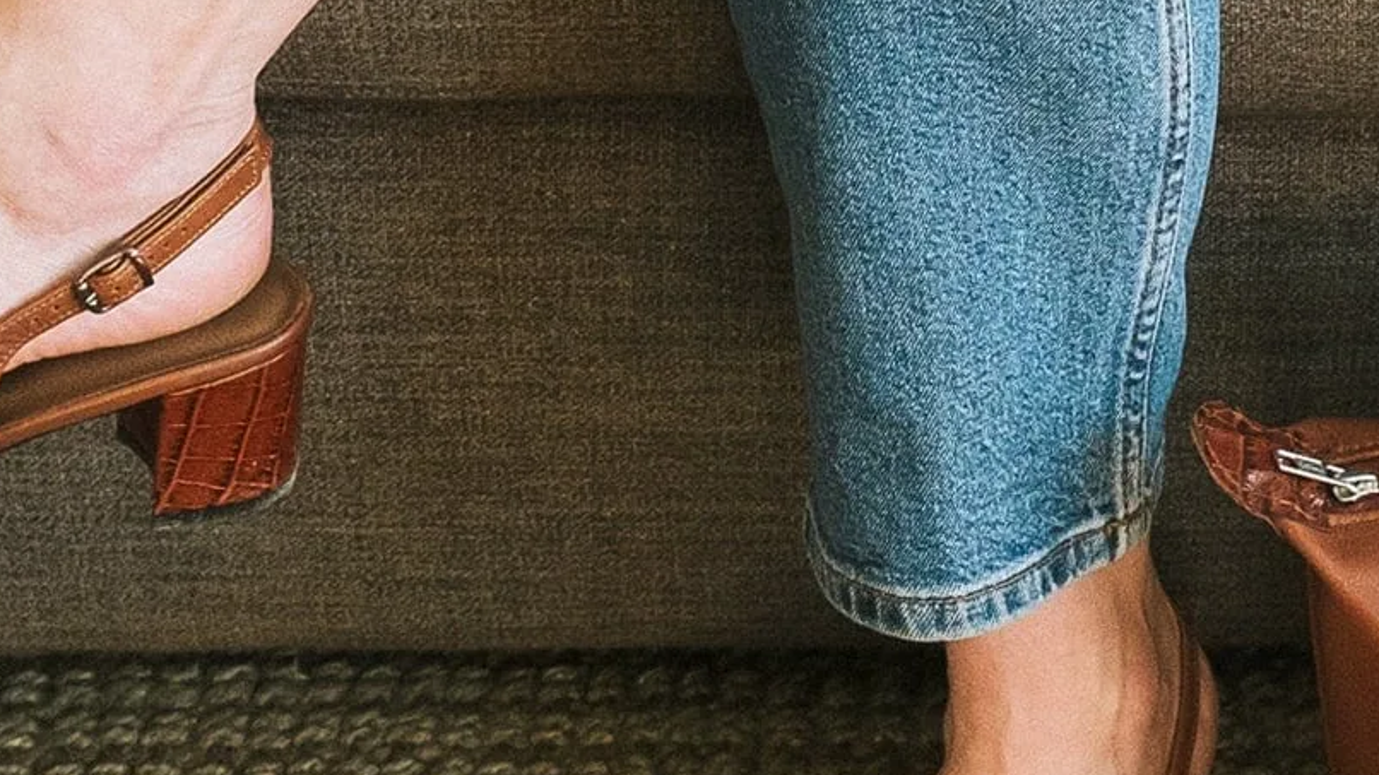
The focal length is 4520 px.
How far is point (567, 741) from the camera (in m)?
1.463
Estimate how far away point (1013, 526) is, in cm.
120.0
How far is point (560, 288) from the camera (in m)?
1.366
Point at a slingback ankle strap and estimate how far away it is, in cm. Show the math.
Pixel: (147, 245)
Edge pixels: (12, 346), (274, 151)
Apparent span = √((274 - 12)² + (346 - 151)²) = 327 px
True span ≈ 8.9 cm
Distance from the camera = focal length · true span / apparent span = 4520 · 8.9 / 327 = 123.0 cm
